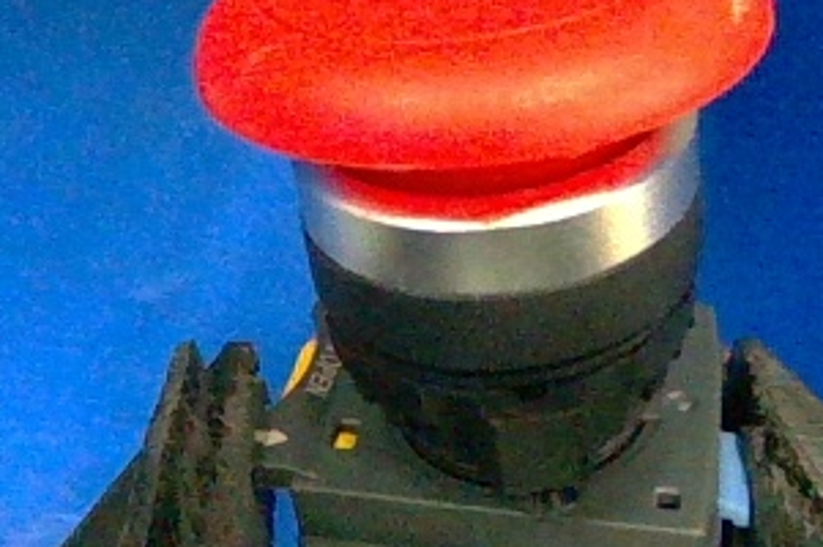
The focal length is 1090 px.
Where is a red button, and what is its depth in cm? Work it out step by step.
Location: (477, 31)
Edge pixels: (197, 59), (771, 1)
Apparent size = sqrt((771 - 197)^2 + (59 - 1)^2) = 577 px
Actual size: about 3.8 cm
Depth = focal length * actual size / apparent size = 1090 * 3.8 / 577 = 7.2 cm
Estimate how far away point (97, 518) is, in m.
0.075
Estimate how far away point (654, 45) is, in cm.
6.5
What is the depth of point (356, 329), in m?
0.078
